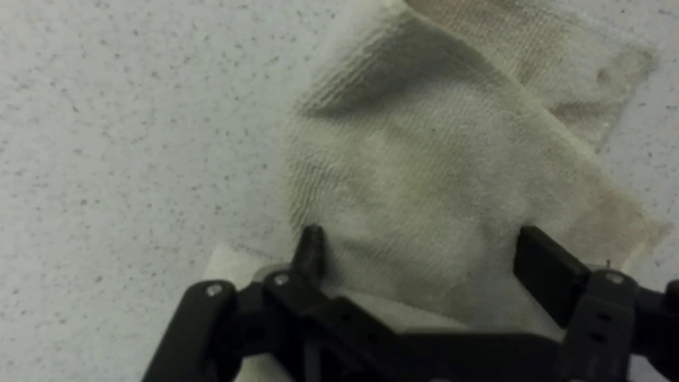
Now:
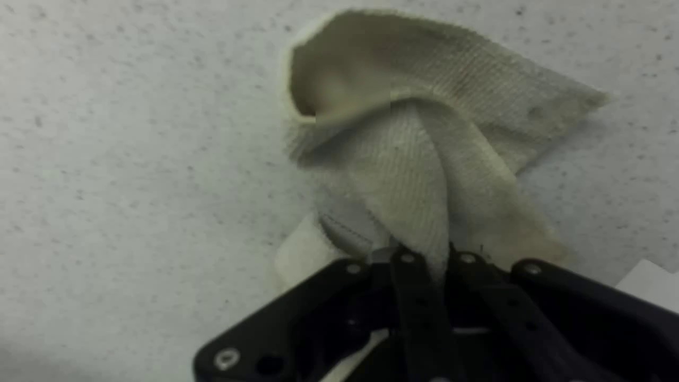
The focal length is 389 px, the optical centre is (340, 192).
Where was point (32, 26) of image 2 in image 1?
out of view
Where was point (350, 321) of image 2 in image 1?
on the gripper
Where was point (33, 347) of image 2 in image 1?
out of view
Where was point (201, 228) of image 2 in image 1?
out of view
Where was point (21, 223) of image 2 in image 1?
out of view
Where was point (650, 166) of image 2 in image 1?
out of view
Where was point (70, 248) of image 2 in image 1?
out of view
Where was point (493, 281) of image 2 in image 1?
on the gripper
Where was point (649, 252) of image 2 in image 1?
out of view
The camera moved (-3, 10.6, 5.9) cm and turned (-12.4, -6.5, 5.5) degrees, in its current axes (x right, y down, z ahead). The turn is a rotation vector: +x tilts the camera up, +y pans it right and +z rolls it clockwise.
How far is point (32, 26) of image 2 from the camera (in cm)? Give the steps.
In image 1: out of view, so can't triangulate
Depth: about 14.4 cm
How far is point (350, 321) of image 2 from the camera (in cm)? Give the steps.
In image 1: it moves with the camera, so can't triangulate
Depth: about 12.1 cm
